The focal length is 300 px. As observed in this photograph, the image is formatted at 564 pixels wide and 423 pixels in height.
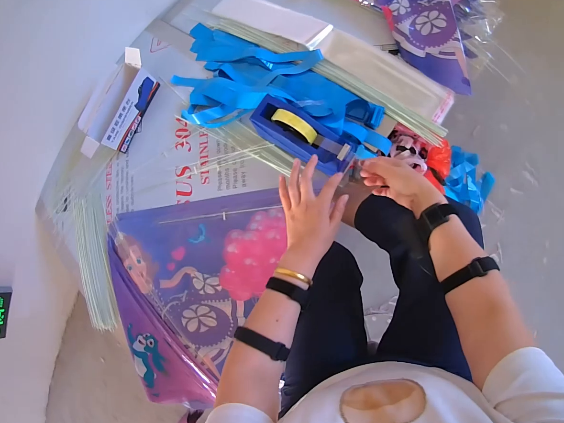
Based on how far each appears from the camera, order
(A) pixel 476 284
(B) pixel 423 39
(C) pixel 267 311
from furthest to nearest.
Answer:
1. (B) pixel 423 39
2. (C) pixel 267 311
3. (A) pixel 476 284

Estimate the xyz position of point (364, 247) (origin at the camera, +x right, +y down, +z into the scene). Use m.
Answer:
(0.302, 0.135, 1.052)

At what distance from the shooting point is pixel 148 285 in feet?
2.120

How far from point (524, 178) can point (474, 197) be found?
26.4cm

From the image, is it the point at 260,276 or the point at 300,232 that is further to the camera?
the point at 260,276

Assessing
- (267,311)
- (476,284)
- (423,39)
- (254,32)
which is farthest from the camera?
(254,32)

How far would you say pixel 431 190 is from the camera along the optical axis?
0.398 metres

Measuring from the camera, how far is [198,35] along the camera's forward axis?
2.324 ft

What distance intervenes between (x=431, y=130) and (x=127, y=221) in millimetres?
747

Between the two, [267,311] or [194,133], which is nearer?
[267,311]

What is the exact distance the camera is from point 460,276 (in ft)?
1.099

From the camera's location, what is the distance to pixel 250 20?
66.9cm

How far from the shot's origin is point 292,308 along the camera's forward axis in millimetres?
417

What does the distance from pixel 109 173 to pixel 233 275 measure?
1.488ft

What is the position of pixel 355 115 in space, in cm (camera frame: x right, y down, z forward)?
(15.5, -20.7, 59.7)

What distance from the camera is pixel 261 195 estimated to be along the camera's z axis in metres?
0.626

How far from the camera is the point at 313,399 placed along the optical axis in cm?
28.3

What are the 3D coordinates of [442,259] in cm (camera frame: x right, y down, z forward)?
(22.5, 7.2, 37.1)

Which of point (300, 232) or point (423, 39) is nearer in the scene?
point (300, 232)

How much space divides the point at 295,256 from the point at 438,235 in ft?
0.719

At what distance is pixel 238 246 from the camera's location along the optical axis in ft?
2.044

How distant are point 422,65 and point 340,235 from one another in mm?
699

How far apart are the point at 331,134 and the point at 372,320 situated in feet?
2.412
